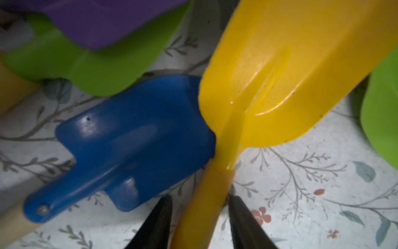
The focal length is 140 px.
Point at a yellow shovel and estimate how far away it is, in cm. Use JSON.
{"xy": [269, 74], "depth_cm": 6.6}
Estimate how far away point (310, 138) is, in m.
0.089
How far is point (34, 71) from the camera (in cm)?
6.3
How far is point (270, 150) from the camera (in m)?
0.089
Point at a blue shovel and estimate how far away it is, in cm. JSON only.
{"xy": [140, 134], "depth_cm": 7.7}
